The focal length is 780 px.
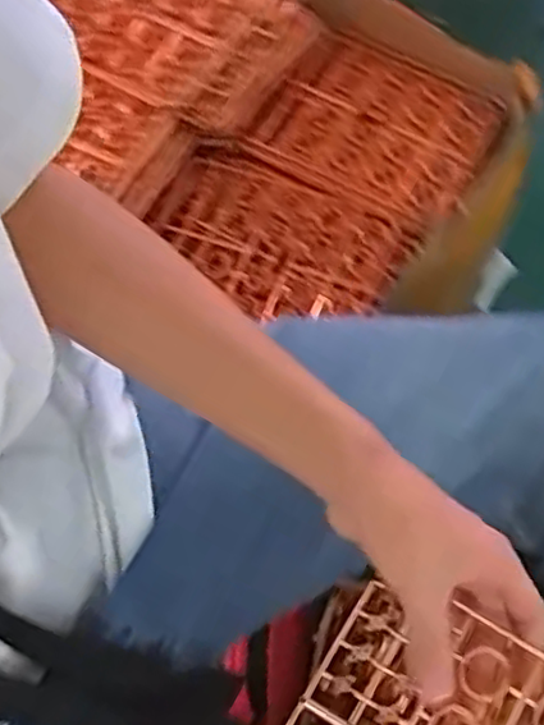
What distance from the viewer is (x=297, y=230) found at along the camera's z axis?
0.789 metres

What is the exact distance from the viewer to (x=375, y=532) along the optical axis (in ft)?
1.237

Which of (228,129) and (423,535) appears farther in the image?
(228,129)

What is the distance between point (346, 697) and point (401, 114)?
0.607 meters

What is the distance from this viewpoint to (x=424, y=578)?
1.216ft

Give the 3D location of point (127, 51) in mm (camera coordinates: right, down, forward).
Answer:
(-133, -296, 816)

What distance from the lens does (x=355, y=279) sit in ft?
2.501

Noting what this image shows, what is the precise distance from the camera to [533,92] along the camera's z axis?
2.483 ft

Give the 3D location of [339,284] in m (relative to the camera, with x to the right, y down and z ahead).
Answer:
(0.069, -0.073, 0.763)

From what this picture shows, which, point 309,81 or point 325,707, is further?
point 309,81

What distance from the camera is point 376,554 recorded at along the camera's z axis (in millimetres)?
381

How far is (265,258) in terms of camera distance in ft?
2.621

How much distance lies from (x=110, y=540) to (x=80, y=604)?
39 millimetres

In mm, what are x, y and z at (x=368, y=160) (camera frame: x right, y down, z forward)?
(99, -198, 794)

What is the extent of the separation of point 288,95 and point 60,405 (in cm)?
49.3

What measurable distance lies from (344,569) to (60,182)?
0.338 meters

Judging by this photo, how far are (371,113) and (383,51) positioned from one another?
0.068 meters

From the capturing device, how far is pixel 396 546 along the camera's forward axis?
0.374 meters

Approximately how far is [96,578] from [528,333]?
0.378 metres

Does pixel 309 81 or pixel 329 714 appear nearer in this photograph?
pixel 329 714

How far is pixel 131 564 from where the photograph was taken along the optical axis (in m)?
0.459
